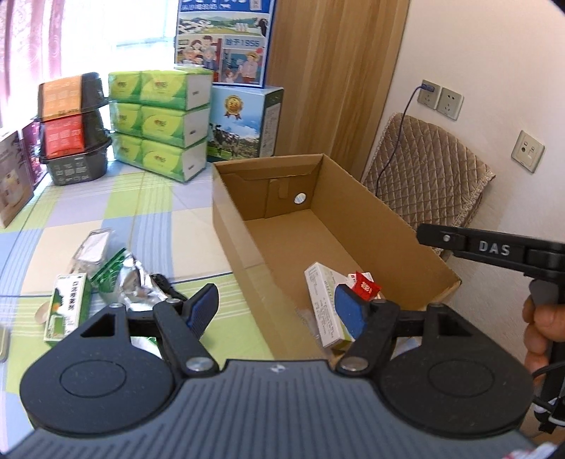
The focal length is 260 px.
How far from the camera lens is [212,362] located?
6.1 centimetres

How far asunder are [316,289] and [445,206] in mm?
548

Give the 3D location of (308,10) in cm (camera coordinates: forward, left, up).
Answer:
(54.7, -8.7, 59.2)

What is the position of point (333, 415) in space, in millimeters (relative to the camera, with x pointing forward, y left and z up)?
(43, -12, -39)

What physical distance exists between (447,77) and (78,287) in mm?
1021

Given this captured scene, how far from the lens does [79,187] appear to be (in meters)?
0.496

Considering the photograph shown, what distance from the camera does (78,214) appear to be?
43.0 centimetres

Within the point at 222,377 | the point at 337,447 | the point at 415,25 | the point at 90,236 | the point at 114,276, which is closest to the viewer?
the point at 337,447

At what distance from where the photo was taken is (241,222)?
0.964 ft

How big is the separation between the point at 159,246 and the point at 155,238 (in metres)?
0.024

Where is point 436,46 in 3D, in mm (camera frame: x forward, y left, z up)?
(588, -515, 575)

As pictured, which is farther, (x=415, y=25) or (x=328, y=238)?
(x=415, y=25)

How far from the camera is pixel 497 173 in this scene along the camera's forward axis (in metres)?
0.530

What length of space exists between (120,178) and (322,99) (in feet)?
2.060

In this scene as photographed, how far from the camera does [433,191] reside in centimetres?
68.3

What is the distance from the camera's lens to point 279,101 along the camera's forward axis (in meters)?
0.600

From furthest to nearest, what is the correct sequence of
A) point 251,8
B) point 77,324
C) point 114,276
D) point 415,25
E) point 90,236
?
1. point 415,25
2. point 251,8
3. point 90,236
4. point 114,276
5. point 77,324

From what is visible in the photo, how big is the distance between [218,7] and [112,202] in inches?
19.01

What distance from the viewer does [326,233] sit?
19.65 inches

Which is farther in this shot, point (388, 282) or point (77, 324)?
point (388, 282)

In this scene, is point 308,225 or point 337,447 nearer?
point 337,447

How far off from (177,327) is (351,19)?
877 mm

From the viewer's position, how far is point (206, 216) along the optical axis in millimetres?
489
